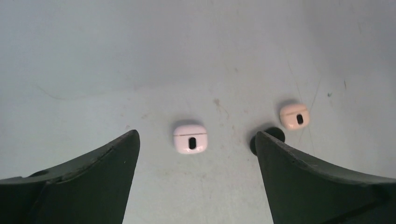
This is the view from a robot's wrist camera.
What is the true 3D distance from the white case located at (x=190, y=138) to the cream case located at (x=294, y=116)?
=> approximately 18.9 cm
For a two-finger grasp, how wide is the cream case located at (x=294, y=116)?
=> approximately 5.3 cm
